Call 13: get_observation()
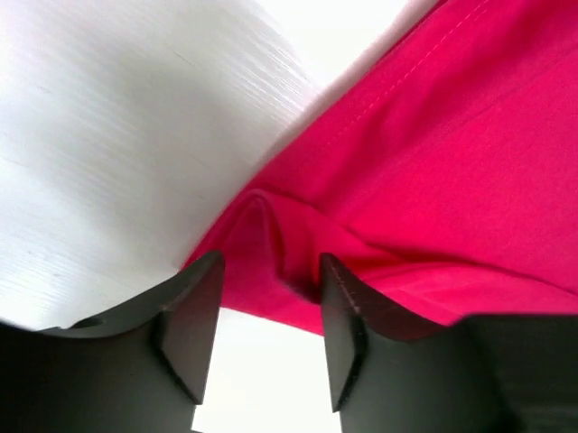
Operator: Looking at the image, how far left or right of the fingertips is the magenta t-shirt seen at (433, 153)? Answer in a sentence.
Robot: Lining my fingers up with the magenta t-shirt seen at (433, 153) takes a sideways move of 7.3 cm to the right.
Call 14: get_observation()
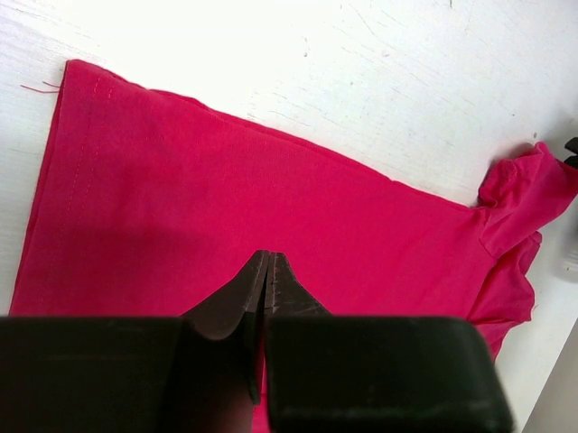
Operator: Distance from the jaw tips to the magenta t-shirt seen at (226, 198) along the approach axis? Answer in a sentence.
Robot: Looking down the gripper's axis, the fingertips are behind the magenta t-shirt seen at (226, 198) by 7.8 cm.
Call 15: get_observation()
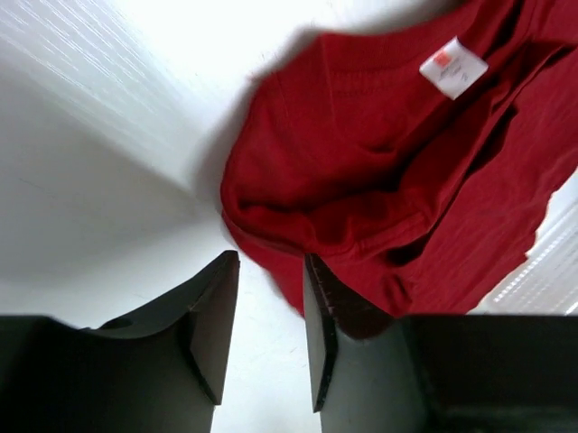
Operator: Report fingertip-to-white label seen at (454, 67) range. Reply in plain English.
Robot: Straight-line range from the fingertips to the white label seen at (454, 67): 13.1 cm.
